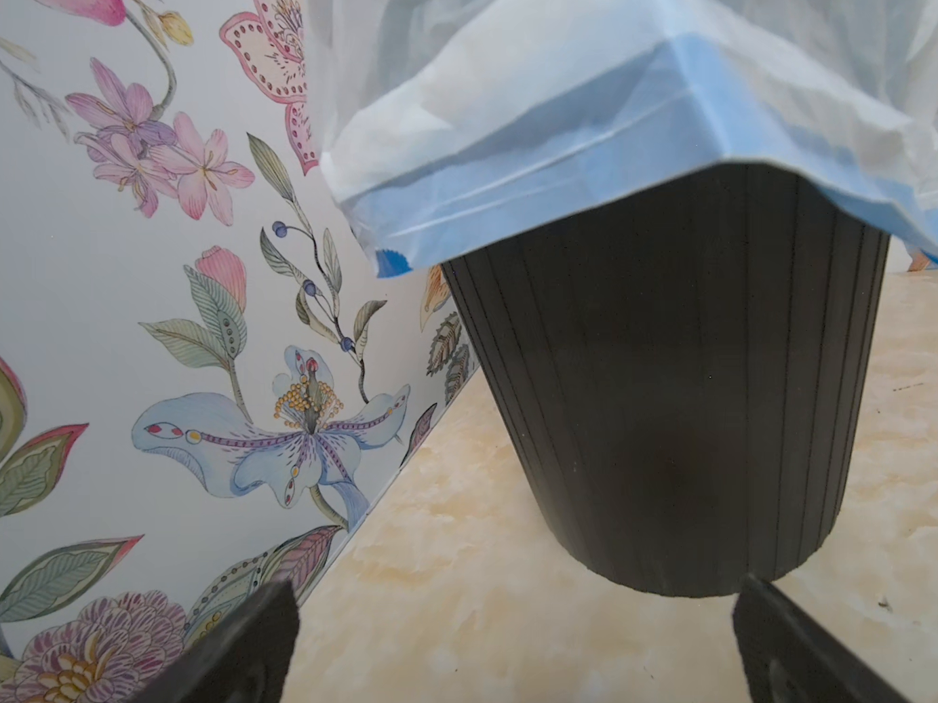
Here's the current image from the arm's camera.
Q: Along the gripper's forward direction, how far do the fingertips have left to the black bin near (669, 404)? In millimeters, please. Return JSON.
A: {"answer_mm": 78}
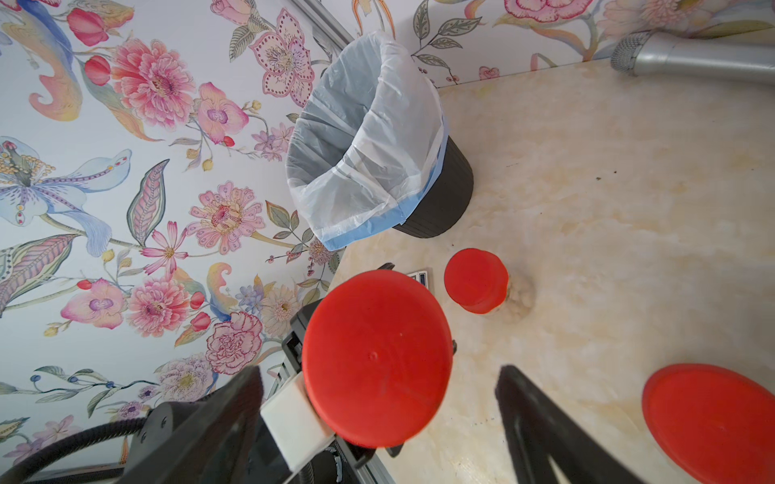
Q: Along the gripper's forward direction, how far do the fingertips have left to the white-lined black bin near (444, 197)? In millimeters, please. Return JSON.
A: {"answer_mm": 365}
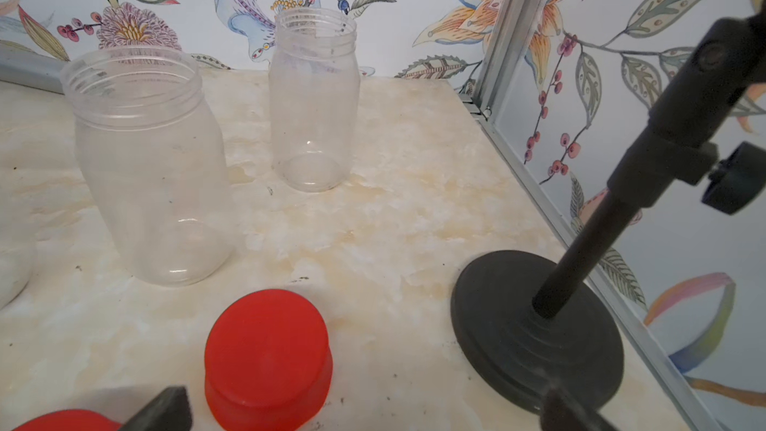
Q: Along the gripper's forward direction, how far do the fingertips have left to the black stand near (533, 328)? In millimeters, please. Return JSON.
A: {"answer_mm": 121}
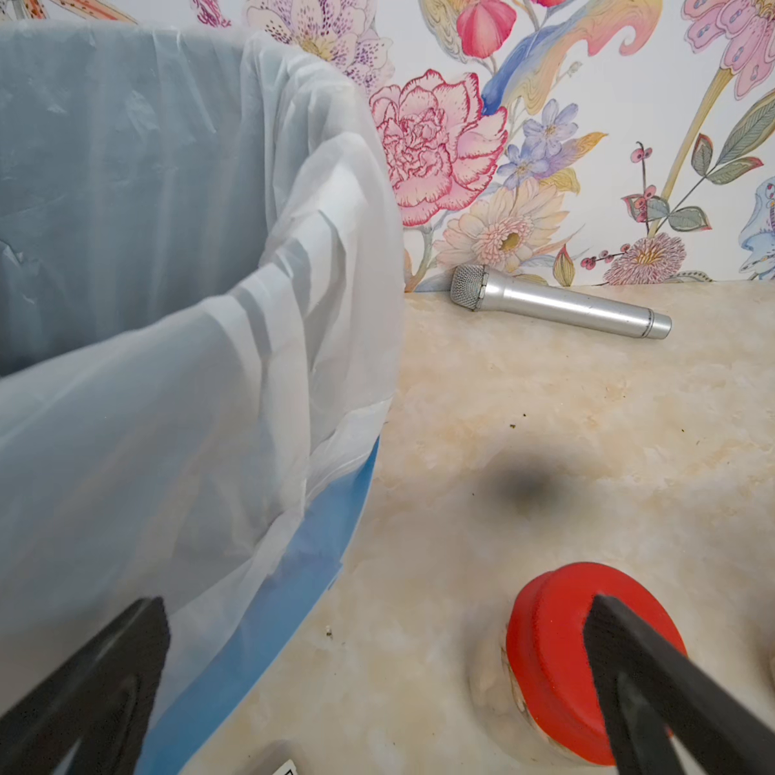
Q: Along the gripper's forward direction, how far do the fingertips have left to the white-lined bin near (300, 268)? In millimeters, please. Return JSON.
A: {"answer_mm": 46}
